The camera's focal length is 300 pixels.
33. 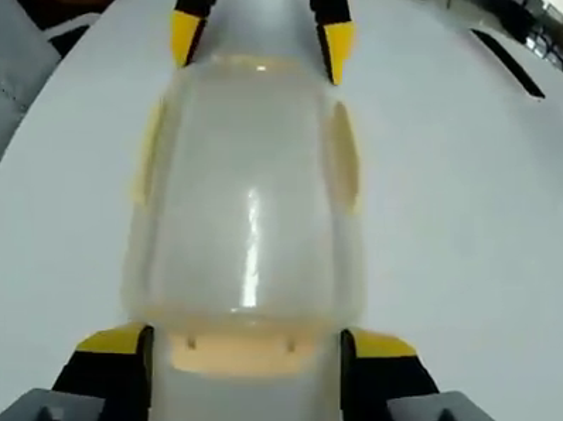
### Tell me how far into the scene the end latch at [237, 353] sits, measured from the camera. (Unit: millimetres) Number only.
113

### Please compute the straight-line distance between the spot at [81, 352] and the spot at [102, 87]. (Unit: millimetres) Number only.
193

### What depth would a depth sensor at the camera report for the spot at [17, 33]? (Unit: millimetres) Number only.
151

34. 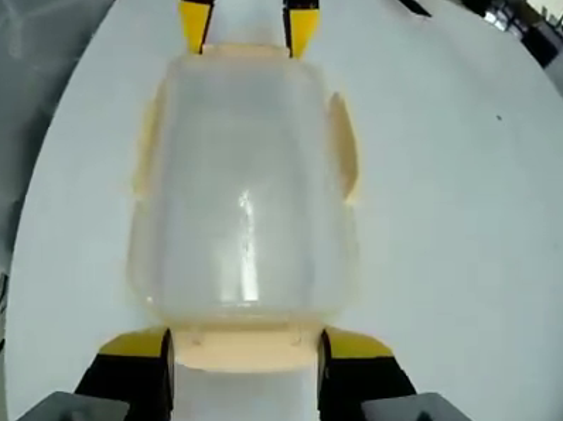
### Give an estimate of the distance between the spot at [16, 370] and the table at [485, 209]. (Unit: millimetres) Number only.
449

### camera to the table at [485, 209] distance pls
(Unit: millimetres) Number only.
271

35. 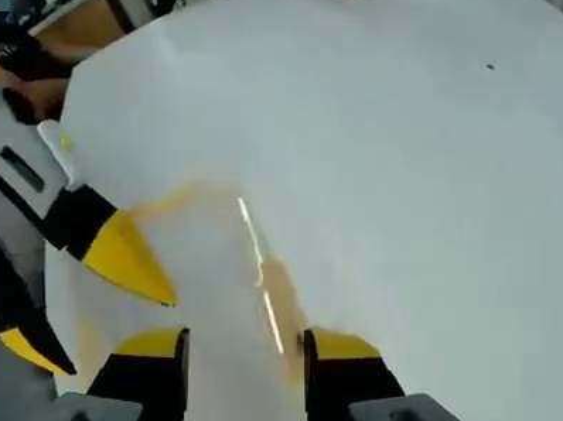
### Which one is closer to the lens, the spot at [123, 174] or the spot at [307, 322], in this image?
spot at [307, 322]

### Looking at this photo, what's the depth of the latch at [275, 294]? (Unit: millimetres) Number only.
203

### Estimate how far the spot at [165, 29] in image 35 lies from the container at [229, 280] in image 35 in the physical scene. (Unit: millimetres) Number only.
502

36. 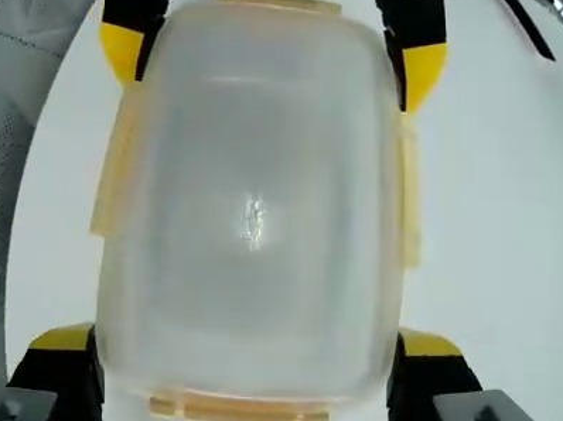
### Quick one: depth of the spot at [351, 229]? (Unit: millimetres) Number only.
117

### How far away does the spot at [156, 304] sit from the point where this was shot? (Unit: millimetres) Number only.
100

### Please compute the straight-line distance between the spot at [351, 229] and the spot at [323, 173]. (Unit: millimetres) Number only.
25

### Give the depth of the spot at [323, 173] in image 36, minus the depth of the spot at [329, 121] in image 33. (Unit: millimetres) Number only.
-66

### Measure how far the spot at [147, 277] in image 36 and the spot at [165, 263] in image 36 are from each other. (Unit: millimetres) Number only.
9

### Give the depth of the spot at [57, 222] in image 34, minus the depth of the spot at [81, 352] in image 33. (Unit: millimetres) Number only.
109

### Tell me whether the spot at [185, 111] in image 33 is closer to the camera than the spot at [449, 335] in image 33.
nope

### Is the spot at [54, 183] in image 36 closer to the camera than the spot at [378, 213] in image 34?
yep

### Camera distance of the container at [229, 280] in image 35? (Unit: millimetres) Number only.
213

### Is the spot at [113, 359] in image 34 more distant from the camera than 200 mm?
nope

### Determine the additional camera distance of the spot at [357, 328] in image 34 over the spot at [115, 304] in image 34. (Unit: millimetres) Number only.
26

